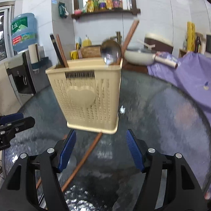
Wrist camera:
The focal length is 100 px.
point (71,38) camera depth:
93.9 centimeters
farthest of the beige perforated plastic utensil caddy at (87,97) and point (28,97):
point (28,97)
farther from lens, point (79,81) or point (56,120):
point (56,120)
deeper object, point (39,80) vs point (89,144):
point (39,80)
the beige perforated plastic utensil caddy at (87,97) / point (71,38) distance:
114.0 centimeters
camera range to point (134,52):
62.9 centimeters
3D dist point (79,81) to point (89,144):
13.8 centimeters
